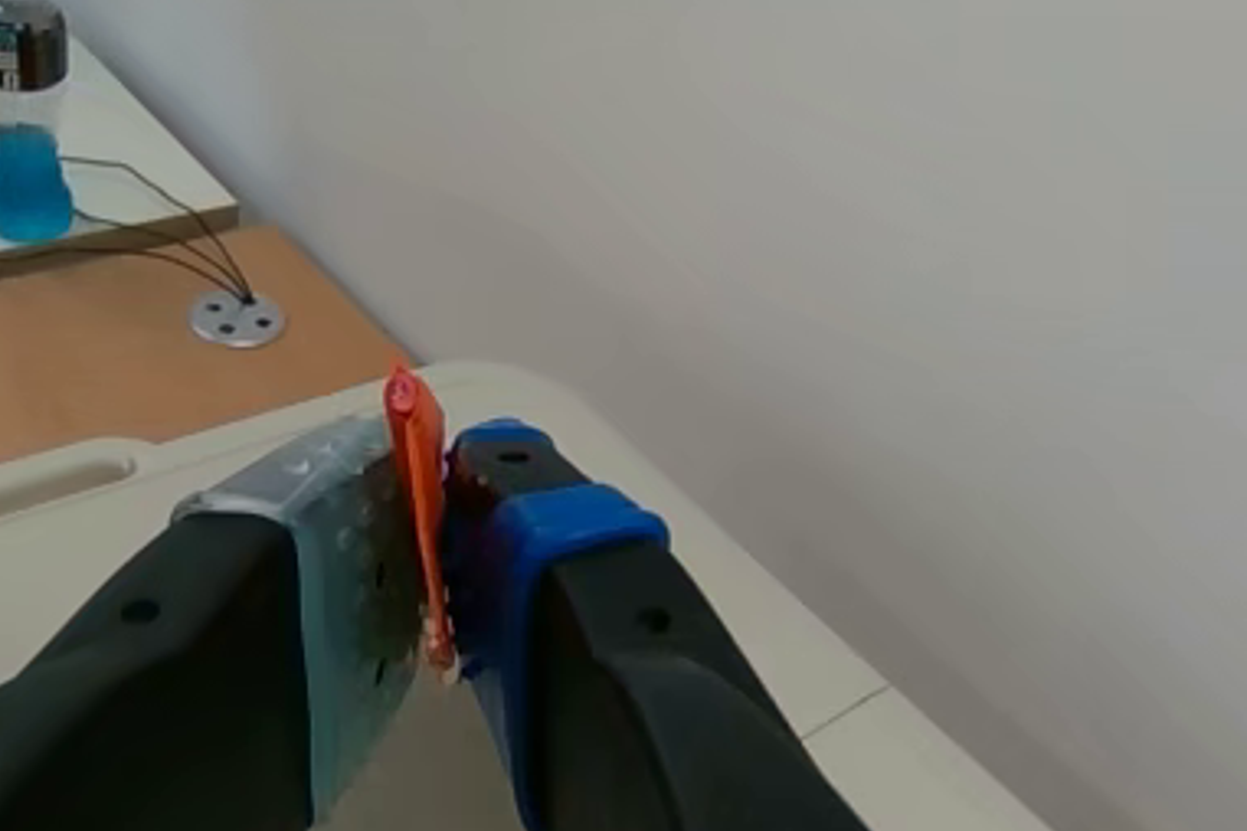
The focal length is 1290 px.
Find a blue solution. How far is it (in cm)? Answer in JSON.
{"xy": [27, 184], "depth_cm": 100.8}
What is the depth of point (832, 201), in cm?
66.5
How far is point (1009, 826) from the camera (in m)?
0.497
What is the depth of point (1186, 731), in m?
0.596
